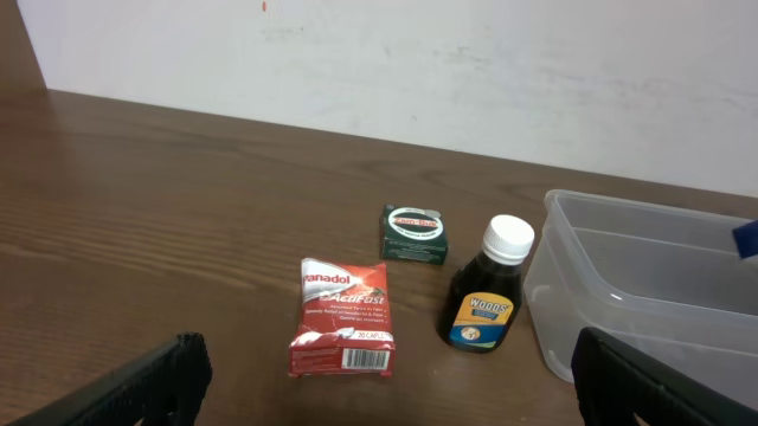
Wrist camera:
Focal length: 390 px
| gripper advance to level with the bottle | 6 inches |
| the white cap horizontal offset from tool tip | right: 3 inches |
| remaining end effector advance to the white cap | 5 inches |
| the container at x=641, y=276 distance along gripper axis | 9 inches |
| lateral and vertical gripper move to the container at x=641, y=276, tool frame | right: 10 inches / down: 6 inches |
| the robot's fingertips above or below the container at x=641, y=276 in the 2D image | below |
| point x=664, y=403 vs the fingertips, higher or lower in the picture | lower |
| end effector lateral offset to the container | right: 10 inches |
